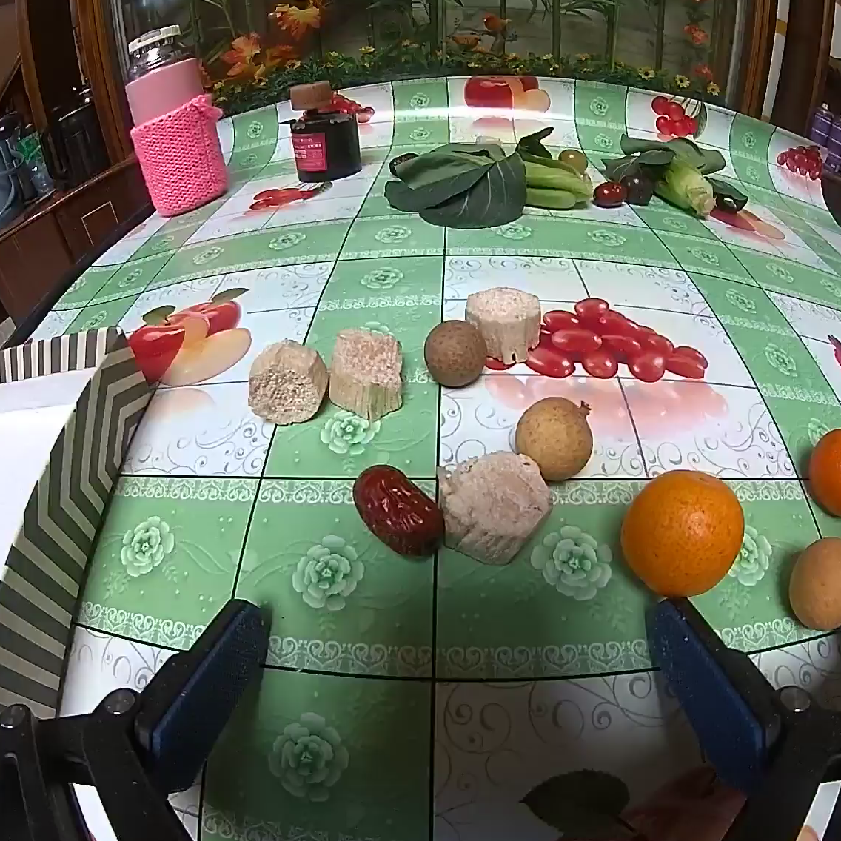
[INFO] estimated width of the red date: 1.7 centimetres
[INFO] camera proximity the pink knitted bottle vs the tan round fruit: the tan round fruit
[INFO] greater camera distance (the red date, the dark jar): the dark jar
